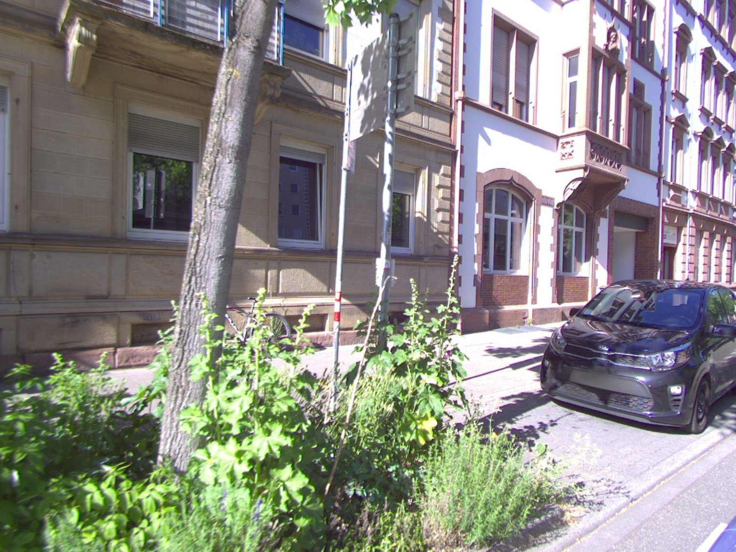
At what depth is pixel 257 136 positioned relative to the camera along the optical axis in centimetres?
263

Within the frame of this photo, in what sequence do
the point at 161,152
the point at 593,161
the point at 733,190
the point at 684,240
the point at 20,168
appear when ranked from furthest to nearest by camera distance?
the point at 733,190 → the point at 684,240 → the point at 593,161 → the point at 161,152 → the point at 20,168

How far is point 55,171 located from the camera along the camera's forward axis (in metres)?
5.93

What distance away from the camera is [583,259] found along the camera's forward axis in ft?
50.0

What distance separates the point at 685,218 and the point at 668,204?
192cm

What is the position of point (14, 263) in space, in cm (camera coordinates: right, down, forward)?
(-420, -15, 571)

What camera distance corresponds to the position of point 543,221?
13009 mm

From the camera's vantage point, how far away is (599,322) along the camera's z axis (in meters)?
5.42

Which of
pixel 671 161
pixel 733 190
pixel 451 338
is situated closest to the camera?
pixel 451 338

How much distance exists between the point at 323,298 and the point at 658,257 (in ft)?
63.7

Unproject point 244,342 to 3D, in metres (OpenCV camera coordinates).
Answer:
(-1.86, 0.97, 7.23)

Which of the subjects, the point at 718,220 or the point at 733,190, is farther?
the point at 733,190

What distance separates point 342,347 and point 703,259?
67.3 feet

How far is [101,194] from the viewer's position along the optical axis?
37.9 ft

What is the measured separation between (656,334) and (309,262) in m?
5.31

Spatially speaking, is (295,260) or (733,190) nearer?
(295,260)

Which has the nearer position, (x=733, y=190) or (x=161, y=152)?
(x=161, y=152)

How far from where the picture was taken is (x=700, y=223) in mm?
20480

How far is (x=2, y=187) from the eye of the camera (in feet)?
19.0

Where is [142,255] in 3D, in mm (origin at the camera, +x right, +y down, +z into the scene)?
(-3091, -265, 6571)

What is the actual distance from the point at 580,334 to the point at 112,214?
431 inches

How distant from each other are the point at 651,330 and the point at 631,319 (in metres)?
0.39

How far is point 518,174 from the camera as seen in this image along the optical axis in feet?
39.9
